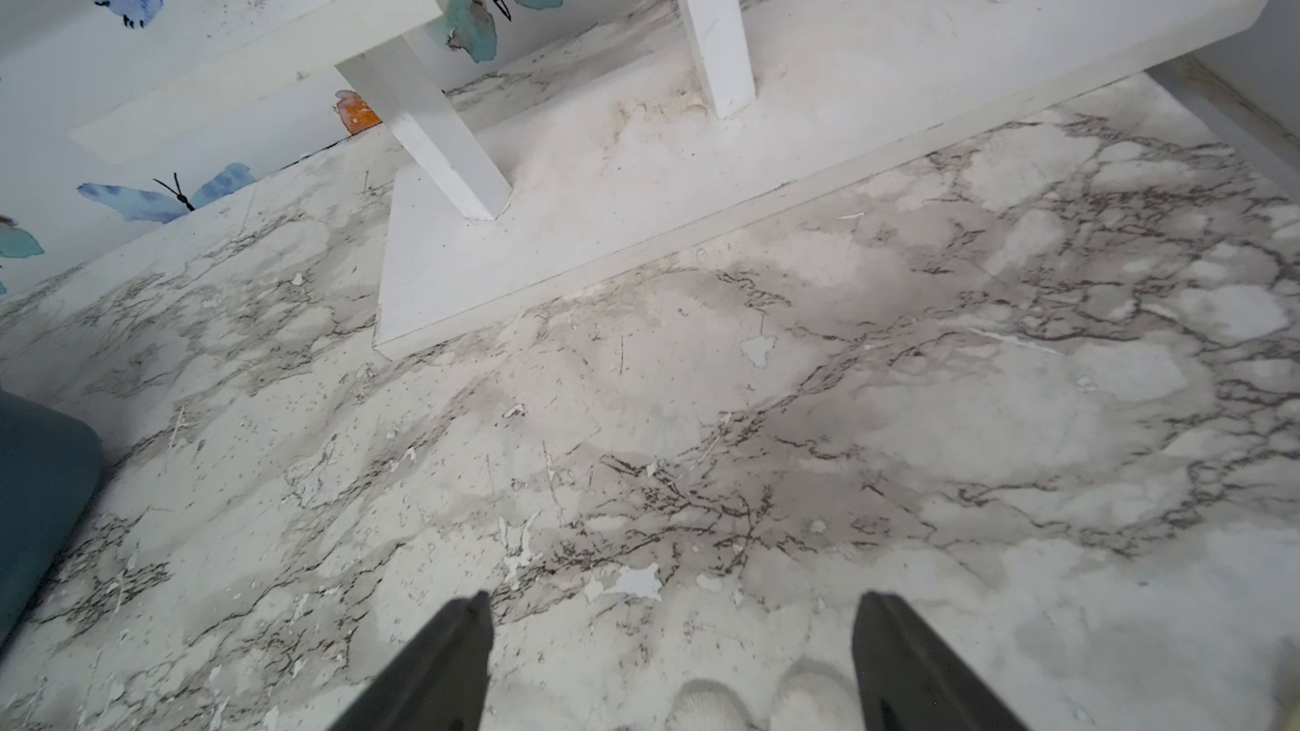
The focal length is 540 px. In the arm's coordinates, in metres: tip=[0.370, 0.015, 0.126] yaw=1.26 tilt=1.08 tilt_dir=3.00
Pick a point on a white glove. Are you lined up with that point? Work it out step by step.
White glove: at (708, 730)
Going straight down, the gripper lands at: (757, 676)
Error right in the picture ≈ -0.017 m
Error up in the picture ≈ -0.015 m
Picture right, in the arm's axes = (cos(yaw), sin(yaw)) = (cos(1.26), sin(1.26)) = (0.306, 0.952)
Picture up, in the arm's axes = (-sin(yaw), cos(yaw)) = (-0.952, 0.306)
Move = error right · picture right + error up · picture up = -0.017 · (0.306, 0.952) + (-0.015) · (-0.952, 0.306) = (0.009, -0.021) m
New position = tip + move = (0.370, 0.015) + (0.009, -0.021) = (0.379, -0.006) m
Length of the move = √(0.009² + (-0.021)²) = 0.023 m
Lined up (within 0.02 m)? 0.023 ≥ 0.02, so no
